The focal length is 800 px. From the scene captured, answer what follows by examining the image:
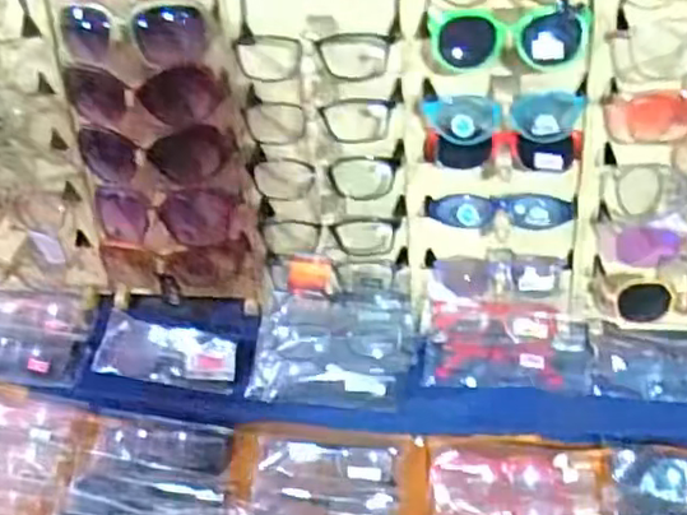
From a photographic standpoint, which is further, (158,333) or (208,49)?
(158,333)

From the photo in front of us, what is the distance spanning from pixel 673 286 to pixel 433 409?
240mm

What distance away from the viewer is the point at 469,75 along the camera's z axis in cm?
68.5

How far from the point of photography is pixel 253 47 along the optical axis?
27.60 inches

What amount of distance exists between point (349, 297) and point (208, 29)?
0.917ft

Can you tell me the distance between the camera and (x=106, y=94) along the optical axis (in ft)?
2.38

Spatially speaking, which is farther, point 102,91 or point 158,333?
point 158,333

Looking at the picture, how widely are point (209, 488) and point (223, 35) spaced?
418 millimetres

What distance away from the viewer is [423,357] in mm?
770

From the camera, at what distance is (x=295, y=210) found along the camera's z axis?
762 mm

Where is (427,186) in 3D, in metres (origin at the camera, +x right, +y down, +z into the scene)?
(0.077, -0.065, 0.735)

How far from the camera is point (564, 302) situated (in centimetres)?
76.1

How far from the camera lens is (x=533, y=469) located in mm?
761

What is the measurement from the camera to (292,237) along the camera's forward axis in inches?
31.14

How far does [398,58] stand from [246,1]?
138mm

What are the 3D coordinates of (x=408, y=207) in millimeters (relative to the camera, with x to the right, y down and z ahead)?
(61, -47, 754)

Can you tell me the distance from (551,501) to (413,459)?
0.13 meters

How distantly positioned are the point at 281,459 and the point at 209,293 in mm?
188

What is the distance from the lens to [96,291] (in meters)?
0.87

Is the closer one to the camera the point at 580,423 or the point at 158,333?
the point at 580,423

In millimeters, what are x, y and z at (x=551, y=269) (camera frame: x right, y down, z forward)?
(192, 11, 743)
